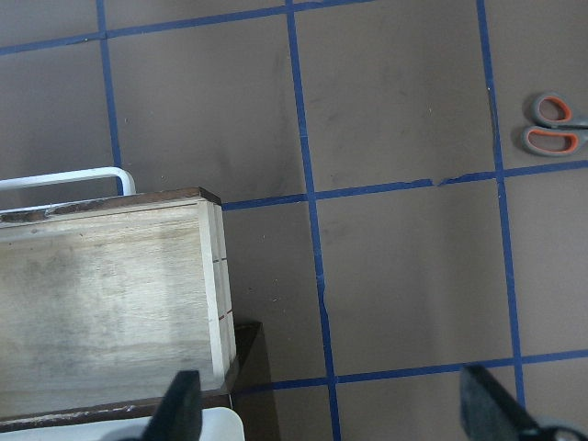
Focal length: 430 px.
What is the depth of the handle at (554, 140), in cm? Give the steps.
True size ≈ 3.3 cm
Opposite edges: (553, 156), (555, 130)
Size in the image = √((555 − 553)² + (156 − 130)²) = 26 px
Distance = focal length × true size ÷ size in the image = 430 × 3.3 ÷ 26 = 54.6 cm
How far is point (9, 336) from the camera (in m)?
0.44
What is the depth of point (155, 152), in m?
0.55
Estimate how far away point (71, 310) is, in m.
0.44
